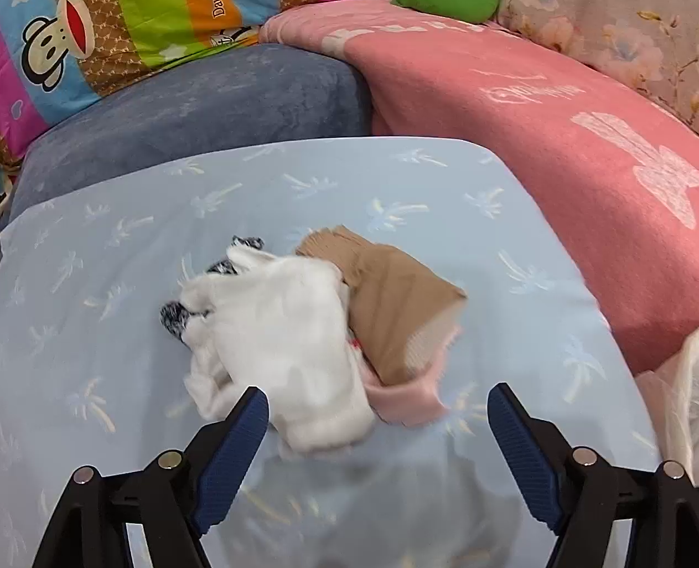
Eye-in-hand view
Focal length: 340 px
Of the spot at pixel (448, 135) and the pale-blue palm-print bench @ (95, 246), the lower depth value goes to the pale-blue palm-print bench @ (95, 246).
The distance between the lens and the spot at pixel (236, 378) is 14.7 cm.
The distance between the camera and the spot at pixel (346, 372) comes out to 15.9 cm.
